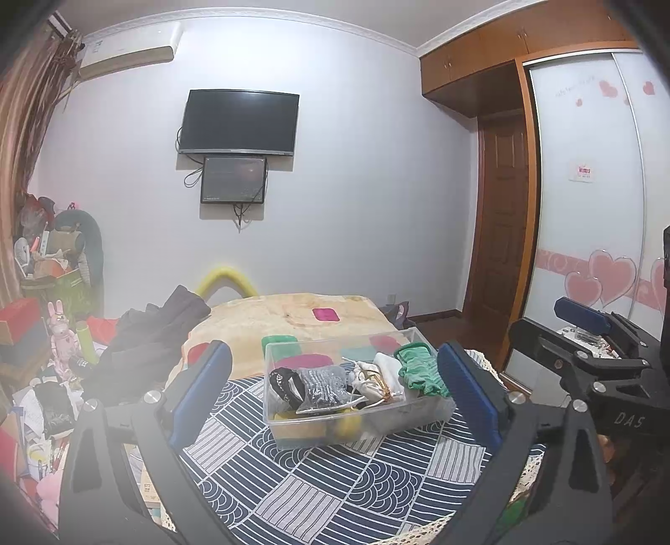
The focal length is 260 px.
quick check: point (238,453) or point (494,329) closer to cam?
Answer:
I'd say point (238,453).
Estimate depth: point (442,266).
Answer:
Approximately 7.3 ft.
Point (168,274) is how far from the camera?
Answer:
That's 4.6 ft.
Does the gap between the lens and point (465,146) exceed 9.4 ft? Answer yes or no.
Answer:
No
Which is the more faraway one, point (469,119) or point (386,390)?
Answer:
Point (469,119).
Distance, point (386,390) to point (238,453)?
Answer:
0.7 ft or so.
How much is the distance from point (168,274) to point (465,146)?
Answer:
Roughly 8.8 ft.
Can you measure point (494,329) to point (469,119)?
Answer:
About 6.6 ft.
